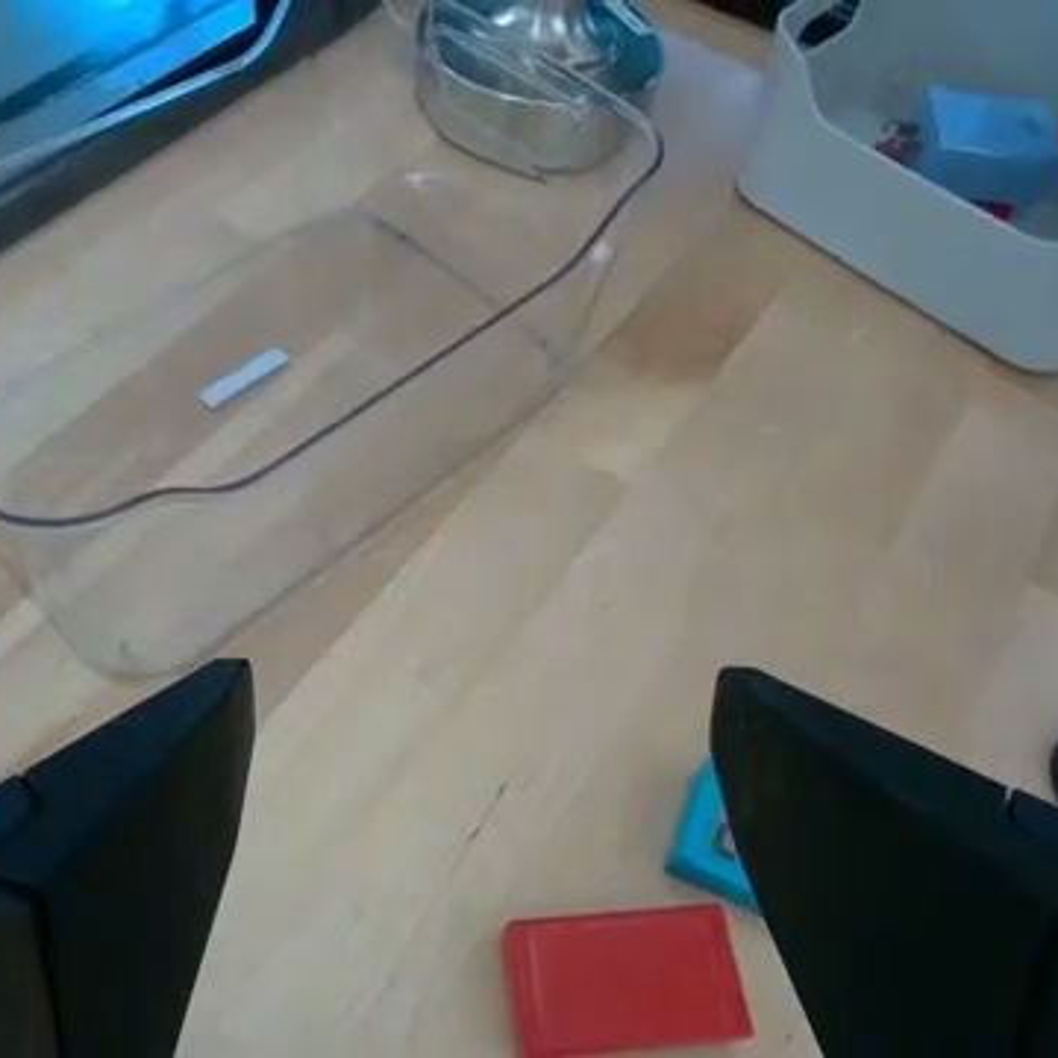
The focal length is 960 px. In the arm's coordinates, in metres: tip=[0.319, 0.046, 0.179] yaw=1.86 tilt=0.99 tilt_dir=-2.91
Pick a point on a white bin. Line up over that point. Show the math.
White bin: at (1033, 283)
Spot straight below the gripper: (366, 1013)
Offset right in the image ≈ 0.265 m
Offset up in the image ≈ 0.264 m
Image right, in the arm's axes = (cos(yaw), sin(yaw)) = (cos(1.86), sin(1.86)) = (-0.285, 0.958)
Image up, in the arm's axes = (-sin(yaw), cos(yaw)) = (-0.958, -0.285)
Move = offset right · image right + offset up · image up = 0.265 · (-0.285, 0.958) + 0.264 · (-0.958, -0.285) = (-0.328, 0.179) m
New position = tip + move = (0.319, 0.046) + (-0.328, 0.179) = (-0.009, 0.225) m
Length of the move = √((-0.328)² + 0.179²) = 0.374 m
Lined up to begin with (within 0.02 m)? 0.374 ≥ 0.02, so no
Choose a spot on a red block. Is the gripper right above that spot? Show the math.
Red block: at (621, 980)
Spot straight below the gripper: (366, 1013)
Offset right in the image ≈ 0.067 m
Offset up in the image ≈ 0.005 m
Image right, in the arm's axes = (cos(yaw), sin(yaw)) = (cos(1.86), sin(1.86)) = (-0.285, 0.958)
Image up, in the arm's axes = (-sin(yaw), cos(yaw)) = (-0.958, -0.285)
Move = offset right · image right + offset up · image up = 0.067 · (-0.285, 0.958) + 0.005 · (-0.958, -0.285) = (-0.024, 0.063) m
New position = tip + move = (0.319, 0.046) + (-0.024, 0.063) = (0.295, 0.109) m
Length of the move = √((-0.024)² + 0.063²) = 0.067 m
Lined up (within 0.02 m)? 0.067 ≥ 0.02, so no
